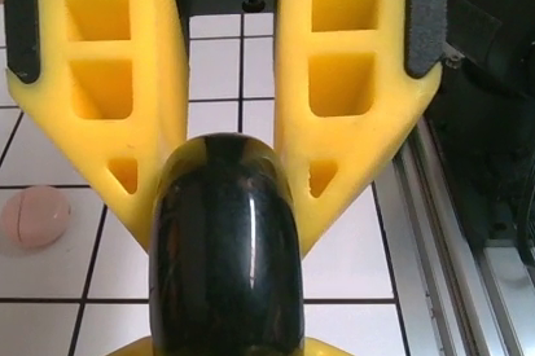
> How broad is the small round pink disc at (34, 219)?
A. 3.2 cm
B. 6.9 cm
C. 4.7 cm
C.
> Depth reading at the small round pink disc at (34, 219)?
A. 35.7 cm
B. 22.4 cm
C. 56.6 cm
A.
